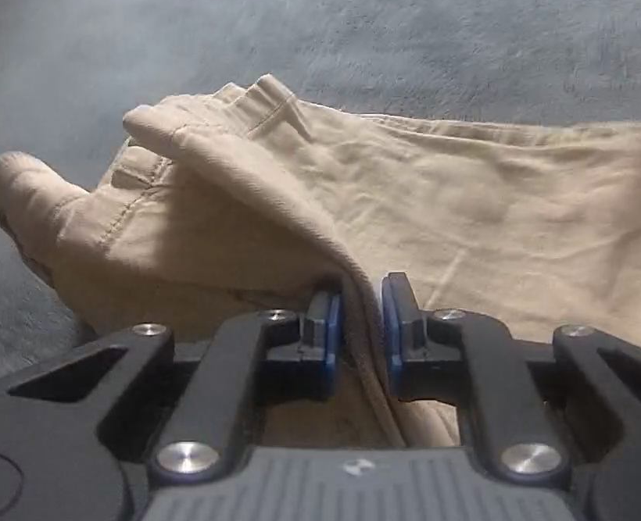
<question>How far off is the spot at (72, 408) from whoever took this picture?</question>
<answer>7.0 cm</answer>
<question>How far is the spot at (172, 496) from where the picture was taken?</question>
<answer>5.8 cm</answer>
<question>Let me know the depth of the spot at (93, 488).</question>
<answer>5.6 cm</answer>
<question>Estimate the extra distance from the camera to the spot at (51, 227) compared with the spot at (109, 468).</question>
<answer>11.4 cm</answer>
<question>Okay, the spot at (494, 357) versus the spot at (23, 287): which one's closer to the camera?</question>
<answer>The spot at (494, 357)</answer>
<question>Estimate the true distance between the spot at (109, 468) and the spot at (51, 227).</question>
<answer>13.4 cm</answer>
